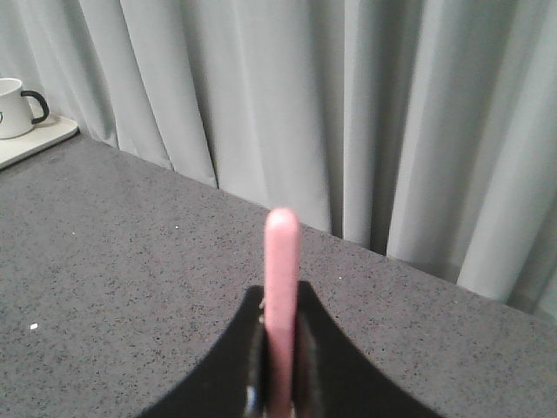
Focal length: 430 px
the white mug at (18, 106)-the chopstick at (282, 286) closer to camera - the chopstick
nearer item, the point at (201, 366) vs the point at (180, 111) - the point at (201, 366)
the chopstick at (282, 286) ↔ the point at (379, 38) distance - 37.0cm
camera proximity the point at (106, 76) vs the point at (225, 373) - the point at (225, 373)
